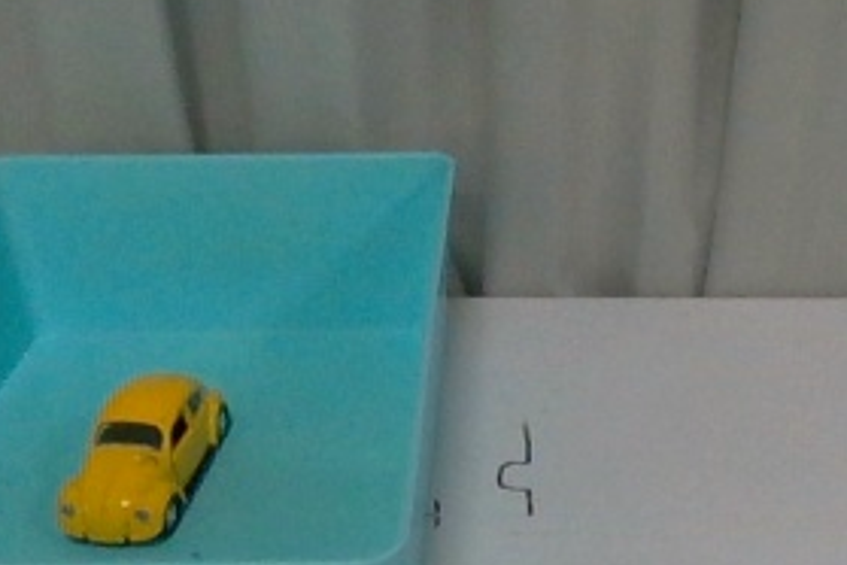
(1) Give the depth of the toy at pixel (162, 429) relative to the camera. I need it in centimeters.
Solution: 48.9 cm.
(2) What width must the gripper clear to close on the toy at pixel (162, 429) (centimeters)?
Solution: 4.5 cm.
(3) Along its longest axis, how long is the toy at pixel (162, 429) (centimeters)?
Solution: 7.6 cm.
